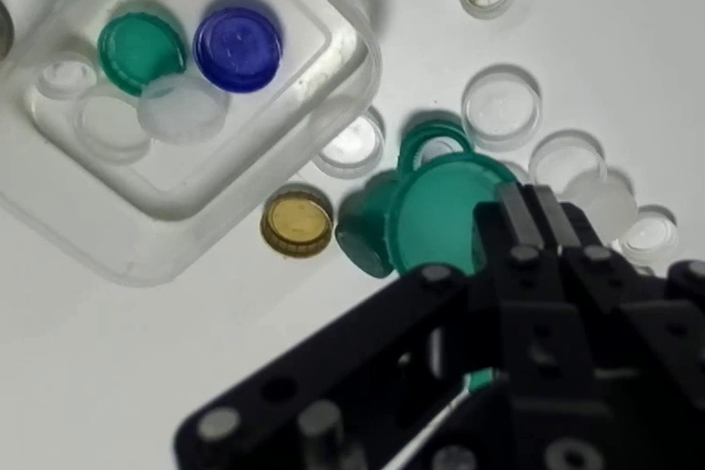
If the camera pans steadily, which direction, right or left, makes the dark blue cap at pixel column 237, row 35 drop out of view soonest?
Right
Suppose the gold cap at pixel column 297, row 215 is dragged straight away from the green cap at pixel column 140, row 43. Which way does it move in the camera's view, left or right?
Right
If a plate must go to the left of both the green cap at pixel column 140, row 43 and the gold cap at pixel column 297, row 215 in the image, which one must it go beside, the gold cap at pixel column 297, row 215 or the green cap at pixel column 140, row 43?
The green cap
